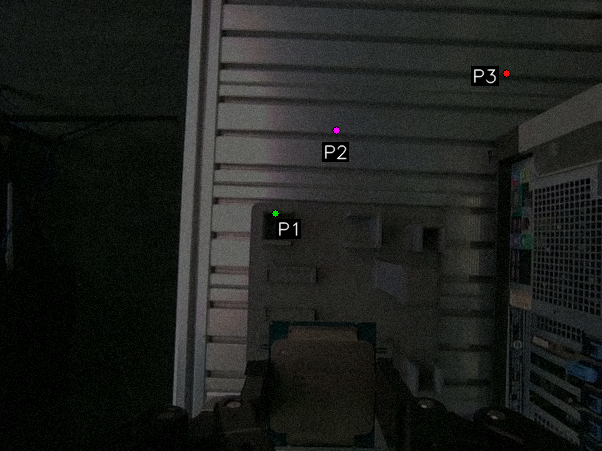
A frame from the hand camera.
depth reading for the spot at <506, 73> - 43.8 cm
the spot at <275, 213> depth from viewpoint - 42.5 cm
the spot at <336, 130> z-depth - 43.5 cm
